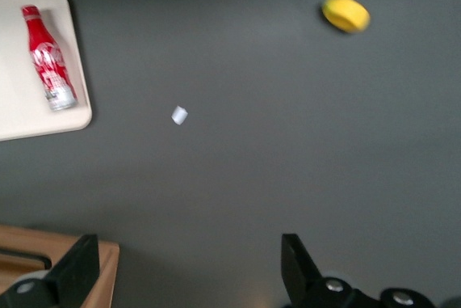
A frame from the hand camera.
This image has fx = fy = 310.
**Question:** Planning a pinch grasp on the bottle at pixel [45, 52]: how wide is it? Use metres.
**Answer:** 0.05 m

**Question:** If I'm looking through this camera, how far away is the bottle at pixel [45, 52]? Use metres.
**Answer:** 0.56 m

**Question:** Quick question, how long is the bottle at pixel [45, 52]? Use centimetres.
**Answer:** 19 cm

